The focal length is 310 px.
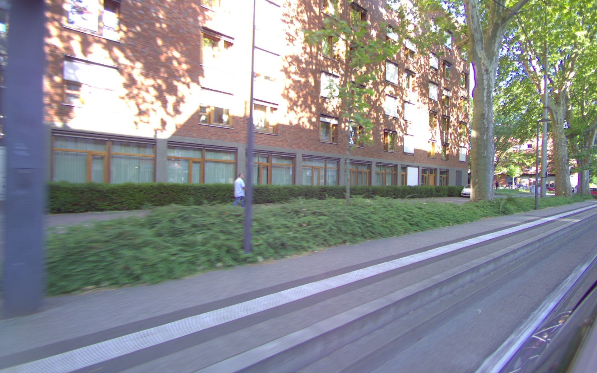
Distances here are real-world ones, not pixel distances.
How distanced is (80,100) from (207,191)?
253 inches

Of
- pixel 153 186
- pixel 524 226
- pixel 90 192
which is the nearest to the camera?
pixel 524 226

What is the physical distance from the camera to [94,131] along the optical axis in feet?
43.5

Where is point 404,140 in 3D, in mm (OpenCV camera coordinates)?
(10553, -3894, 29622)

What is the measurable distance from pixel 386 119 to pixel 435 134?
9.48m

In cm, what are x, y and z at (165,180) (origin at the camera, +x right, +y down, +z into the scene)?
(-635, -11, 1520)

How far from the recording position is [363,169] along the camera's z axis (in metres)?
25.8

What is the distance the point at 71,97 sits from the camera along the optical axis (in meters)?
13.2

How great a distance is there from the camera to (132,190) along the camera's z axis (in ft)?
40.9

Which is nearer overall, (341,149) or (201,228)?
(201,228)

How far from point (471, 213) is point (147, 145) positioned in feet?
46.8

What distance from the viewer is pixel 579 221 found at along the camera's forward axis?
10199 millimetres

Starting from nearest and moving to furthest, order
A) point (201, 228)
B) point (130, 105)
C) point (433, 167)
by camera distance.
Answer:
point (201, 228), point (130, 105), point (433, 167)

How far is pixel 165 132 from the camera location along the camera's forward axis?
15176mm

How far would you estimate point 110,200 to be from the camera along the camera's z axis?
39.4ft

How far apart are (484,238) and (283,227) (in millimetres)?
4245

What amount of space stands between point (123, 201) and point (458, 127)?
3750cm

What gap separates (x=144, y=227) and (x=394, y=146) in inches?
1064

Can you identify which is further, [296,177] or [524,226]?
[296,177]

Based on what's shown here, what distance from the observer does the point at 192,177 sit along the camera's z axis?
16.4 metres

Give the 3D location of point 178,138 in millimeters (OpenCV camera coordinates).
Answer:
(-5852, -2167, 15597)

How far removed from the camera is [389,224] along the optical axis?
716cm

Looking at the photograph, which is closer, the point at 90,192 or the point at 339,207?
the point at 339,207
